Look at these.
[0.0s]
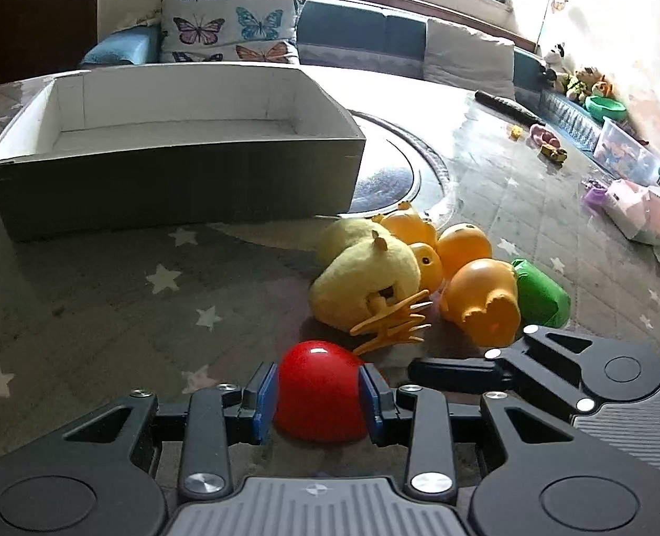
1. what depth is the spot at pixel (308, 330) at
23.0 centimetres
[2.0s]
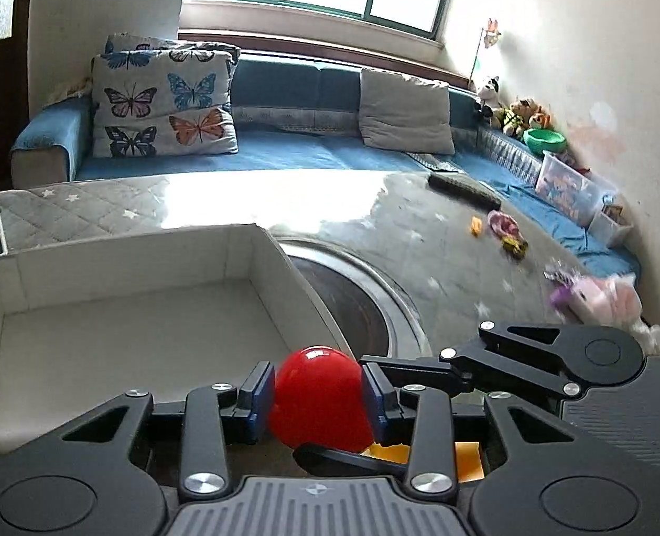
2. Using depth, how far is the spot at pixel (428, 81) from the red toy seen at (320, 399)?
226.0 centimetres
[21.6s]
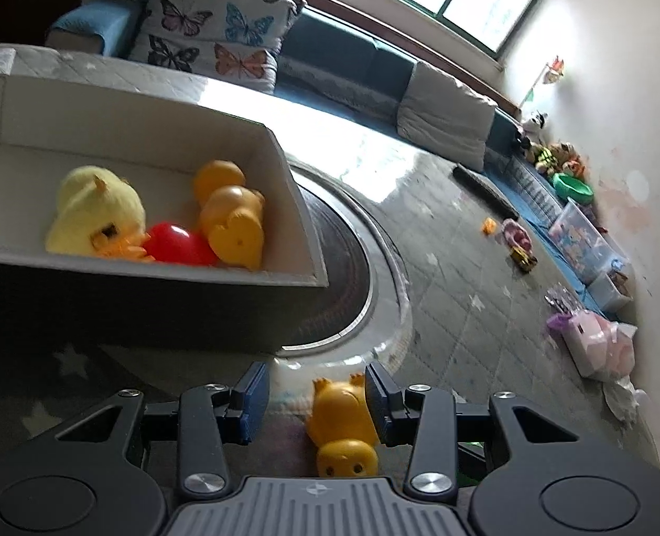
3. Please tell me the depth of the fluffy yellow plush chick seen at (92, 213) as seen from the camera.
18.8 centimetres
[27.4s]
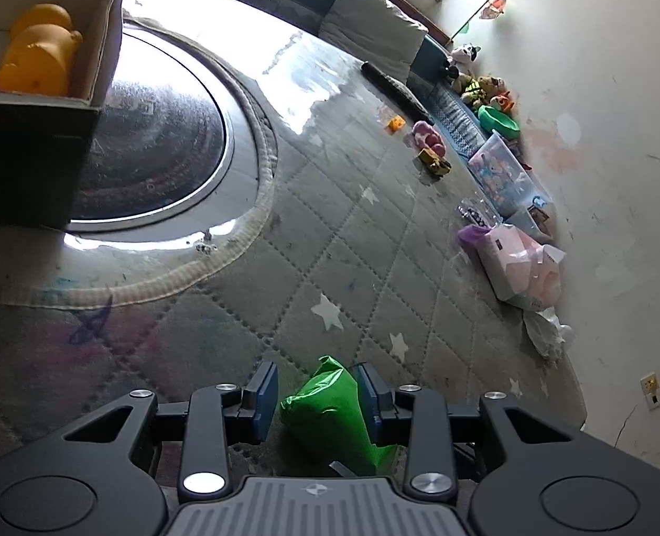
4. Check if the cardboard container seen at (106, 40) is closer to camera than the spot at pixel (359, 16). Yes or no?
yes
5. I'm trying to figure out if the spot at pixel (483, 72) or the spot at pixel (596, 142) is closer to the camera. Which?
the spot at pixel (596, 142)
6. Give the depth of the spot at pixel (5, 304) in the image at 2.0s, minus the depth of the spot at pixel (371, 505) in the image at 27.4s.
21.5 centimetres
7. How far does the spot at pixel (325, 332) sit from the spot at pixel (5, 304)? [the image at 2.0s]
30.1 centimetres
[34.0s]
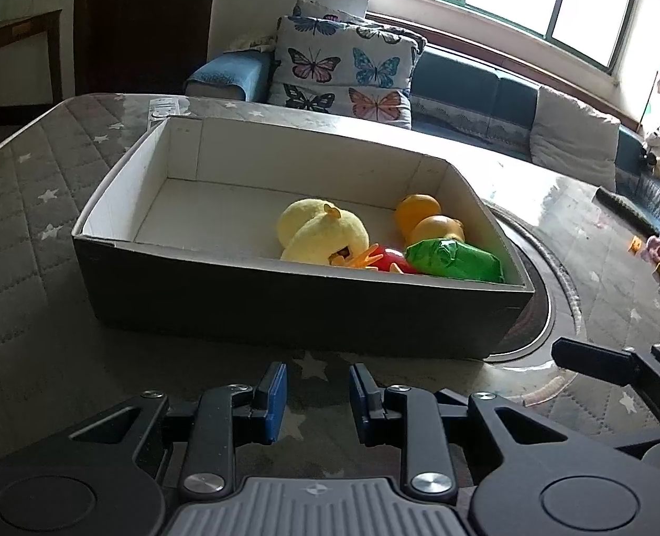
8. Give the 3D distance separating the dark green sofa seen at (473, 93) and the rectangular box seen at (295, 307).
191.9 centimetres
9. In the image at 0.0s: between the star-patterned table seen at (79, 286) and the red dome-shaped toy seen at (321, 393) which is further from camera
the star-patterned table
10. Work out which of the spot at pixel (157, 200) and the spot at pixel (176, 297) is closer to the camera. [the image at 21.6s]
the spot at pixel (176, 297)
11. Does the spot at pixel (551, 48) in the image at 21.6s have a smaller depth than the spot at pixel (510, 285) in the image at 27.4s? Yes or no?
no
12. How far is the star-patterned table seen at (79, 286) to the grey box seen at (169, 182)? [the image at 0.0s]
9.2 centimetres
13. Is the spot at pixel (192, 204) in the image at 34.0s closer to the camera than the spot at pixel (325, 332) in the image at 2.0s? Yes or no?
no
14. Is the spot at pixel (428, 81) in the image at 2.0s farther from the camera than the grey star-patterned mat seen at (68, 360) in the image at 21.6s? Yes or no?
yes
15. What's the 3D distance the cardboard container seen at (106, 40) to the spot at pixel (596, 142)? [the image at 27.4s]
221.2 centimetres
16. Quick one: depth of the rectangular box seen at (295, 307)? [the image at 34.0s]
21.2 centimetres
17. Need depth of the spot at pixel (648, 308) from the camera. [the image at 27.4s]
141.2 centimetres
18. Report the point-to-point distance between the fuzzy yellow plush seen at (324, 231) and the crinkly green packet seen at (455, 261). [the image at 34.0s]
8.7 centimetres
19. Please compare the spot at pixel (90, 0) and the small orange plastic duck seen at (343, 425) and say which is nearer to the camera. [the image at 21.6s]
the small orange plastic duck seen at (343, 425)
